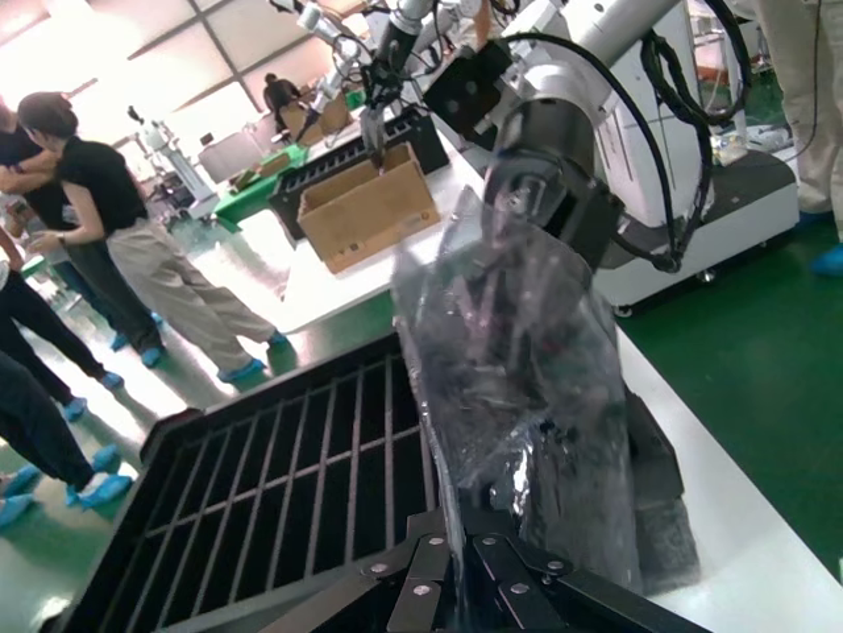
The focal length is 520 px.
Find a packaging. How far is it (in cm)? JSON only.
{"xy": [358, 211], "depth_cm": 121.7}
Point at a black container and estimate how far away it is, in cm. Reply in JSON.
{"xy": [411, 128], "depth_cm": 154.5}
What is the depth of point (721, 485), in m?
0.468
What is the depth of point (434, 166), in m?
1.609
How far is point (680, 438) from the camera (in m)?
0.525
